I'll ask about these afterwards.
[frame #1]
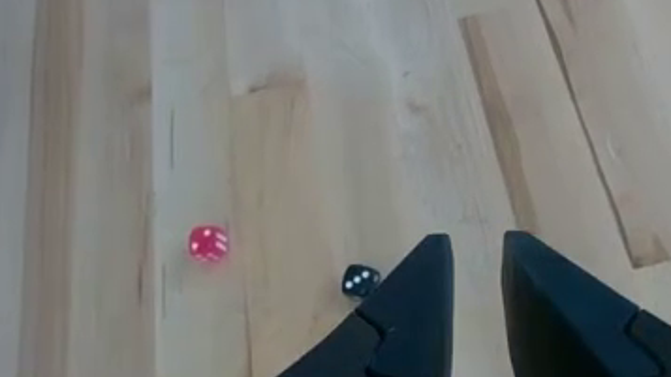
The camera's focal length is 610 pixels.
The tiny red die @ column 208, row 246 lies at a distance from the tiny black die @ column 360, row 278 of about 76 mm.
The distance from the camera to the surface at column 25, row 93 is 389 mm.
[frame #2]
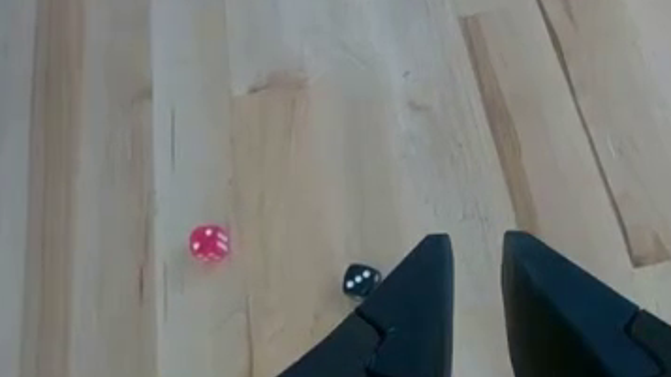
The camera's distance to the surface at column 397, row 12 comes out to 339 mm.
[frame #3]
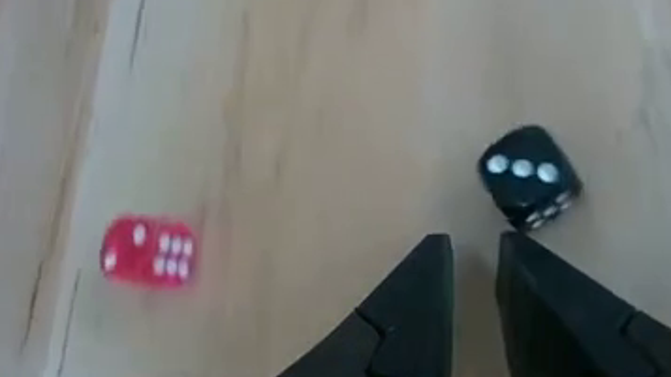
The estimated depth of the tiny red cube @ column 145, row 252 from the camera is 136 mm.
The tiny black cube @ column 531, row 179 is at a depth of 99 mm.
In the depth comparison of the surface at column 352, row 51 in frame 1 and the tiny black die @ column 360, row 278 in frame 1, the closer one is the tiny black die @ column 360, row 278 in frame 1.
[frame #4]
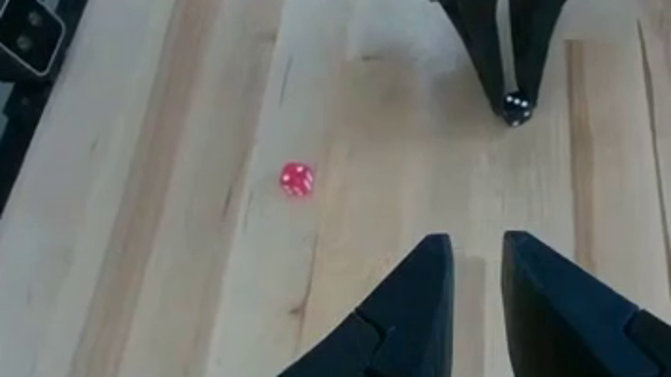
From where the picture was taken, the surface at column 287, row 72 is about 378 mm away.
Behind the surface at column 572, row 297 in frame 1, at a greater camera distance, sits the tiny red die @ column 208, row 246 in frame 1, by 230 mm.
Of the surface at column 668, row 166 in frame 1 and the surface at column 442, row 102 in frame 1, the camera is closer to the surface at column 668, row 166 in frame 1.
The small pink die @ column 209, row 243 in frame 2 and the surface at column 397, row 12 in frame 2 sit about 159 mm from each other.
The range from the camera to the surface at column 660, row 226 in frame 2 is 257 mm.
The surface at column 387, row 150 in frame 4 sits 339 mm from the camera.
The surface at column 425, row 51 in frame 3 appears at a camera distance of 127 mm.
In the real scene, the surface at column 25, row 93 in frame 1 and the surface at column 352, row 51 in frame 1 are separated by 198 mm, point to point.
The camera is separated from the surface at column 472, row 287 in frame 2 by 271 mm.
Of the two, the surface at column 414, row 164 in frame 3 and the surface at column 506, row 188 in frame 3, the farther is the surface at column 414, row 164 in frame 3.
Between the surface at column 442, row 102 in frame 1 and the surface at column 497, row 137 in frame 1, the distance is 35 mm.
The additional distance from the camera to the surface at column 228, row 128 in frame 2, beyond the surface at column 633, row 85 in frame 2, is 57 mm.
